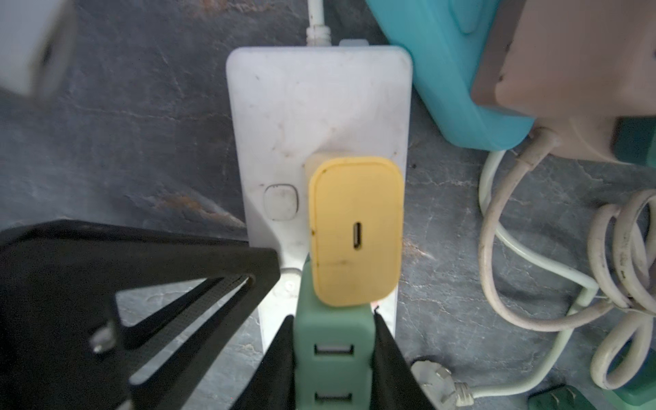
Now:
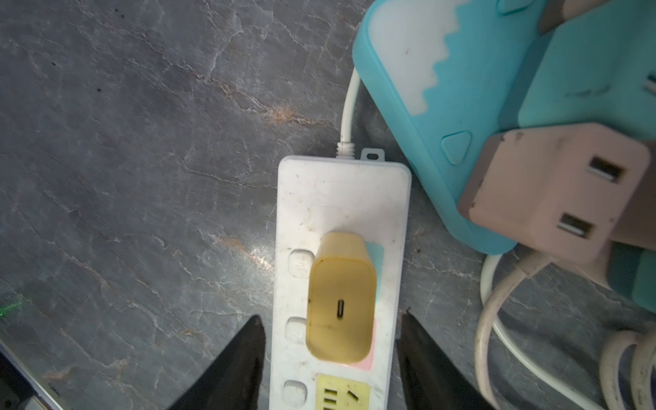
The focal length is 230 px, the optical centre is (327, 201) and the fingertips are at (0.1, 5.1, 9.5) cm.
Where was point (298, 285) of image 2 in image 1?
[280, 230]
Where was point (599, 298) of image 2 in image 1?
[585, 179]
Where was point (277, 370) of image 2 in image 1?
[270, 333]
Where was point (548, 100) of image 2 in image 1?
out of view
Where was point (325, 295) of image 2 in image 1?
[335, 220]
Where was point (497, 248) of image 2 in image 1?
[511, 137]
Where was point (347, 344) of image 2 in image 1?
[370, 278]
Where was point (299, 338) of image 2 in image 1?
[291, 291]
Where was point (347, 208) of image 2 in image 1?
[333, 117]
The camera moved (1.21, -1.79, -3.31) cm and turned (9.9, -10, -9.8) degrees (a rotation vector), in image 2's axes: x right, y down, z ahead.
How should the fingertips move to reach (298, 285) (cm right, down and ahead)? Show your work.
In image 1: (280, 230)
Lens distortion: small, but non-square pixels can throw off triangulation
Depth by eye ≈ 14.2 cm
Right of the camera ≈ -1.8 cm
Down from the camera ≈ 4.9 cm
Offset = (right, down, depth) - fingertips = (-1.8, 4.9, 14.2) - (0.1, 5.1, 9.5) = (-1.9, -0.2, 4.7) cm
Between the fingers? no
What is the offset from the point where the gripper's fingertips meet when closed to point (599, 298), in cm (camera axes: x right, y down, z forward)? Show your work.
In image 1: (585, 179)
Lens distortion: small
Corrected for the turn = (585, 179) rotated by (-9.9, 10, 9.8) degrees = (702, 279)
Disparity in x = 702 - 599 = 103 px
Pixels from centre = 702 - 327 = 375 px
Depth = (focal length · move right - pixels from centre · move ahead) / disparity = (230 · 1.21 - 375 · (-3.31)) / 103 = (278.3 - (-1241.25)) / 103 = 1519.55 / 103 = 14.8 cm
Right of the camera ≈ 17.6 cm
Down from the camera ≈ 5.9 cm
Offset = (right, down, depth) - fingertips = (17.6, 5.9, 14.8) - (0.1, 5.1, 9.5) = (17.5, 0.8, 5.3) cm
Between the fingers? no
